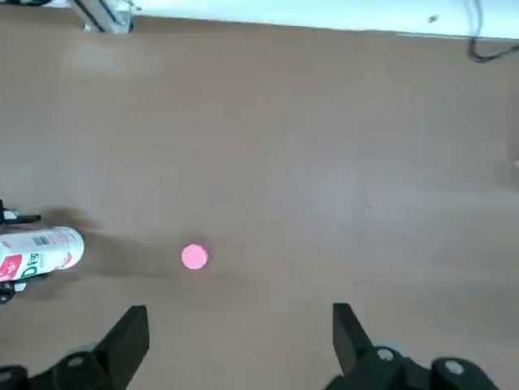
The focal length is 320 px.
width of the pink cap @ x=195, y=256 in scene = 1.7 inches
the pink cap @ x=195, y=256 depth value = 19.8 inches
